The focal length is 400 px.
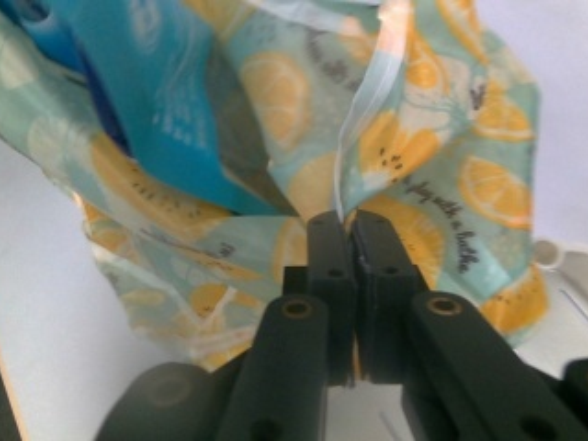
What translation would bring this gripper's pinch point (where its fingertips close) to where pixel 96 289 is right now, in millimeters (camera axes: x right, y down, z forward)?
(-150, 41, 170)

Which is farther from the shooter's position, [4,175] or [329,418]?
[4,175]

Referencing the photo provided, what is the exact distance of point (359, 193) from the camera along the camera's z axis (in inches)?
4.38

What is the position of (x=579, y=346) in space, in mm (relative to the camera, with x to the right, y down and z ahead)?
(150, 66, 202)

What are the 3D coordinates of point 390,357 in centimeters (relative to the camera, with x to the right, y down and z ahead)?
(1.9, 2.7, 7.8)

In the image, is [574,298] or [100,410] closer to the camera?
[574,298]

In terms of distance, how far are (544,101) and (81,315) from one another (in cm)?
33.6

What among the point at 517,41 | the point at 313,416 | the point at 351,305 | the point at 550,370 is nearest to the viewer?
the point at 313,416

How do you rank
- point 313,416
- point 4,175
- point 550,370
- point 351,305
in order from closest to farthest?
point 313,416 → point 351,305 → point 550,370 → point 4,175

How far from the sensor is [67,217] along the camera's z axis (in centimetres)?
30.4

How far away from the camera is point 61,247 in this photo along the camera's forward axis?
29.8cm

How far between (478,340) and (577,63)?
26.6 centimetres

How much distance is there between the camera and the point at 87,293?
283 millimetres

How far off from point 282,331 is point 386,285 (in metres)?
0.023

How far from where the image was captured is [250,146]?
12.3cm

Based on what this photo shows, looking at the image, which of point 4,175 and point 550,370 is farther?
point 4,175

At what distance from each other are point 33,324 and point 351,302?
29.1 centimetres

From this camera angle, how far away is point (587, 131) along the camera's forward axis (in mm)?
232

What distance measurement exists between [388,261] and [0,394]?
0.457 meters

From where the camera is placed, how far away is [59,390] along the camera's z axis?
27.0cm

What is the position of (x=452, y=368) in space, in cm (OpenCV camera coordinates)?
(2.2, 2.1, 5.4)

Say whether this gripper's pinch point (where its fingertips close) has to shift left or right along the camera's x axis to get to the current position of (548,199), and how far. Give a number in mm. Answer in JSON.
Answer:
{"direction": "right", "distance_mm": 136}

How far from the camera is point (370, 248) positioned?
87 mm

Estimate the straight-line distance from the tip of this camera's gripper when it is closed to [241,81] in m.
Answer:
0.057

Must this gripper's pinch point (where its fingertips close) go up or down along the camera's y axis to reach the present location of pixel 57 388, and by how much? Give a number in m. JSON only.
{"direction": "down", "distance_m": 0.106}

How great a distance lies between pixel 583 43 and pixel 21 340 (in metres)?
0.428

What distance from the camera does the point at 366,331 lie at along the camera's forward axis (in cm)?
7.9
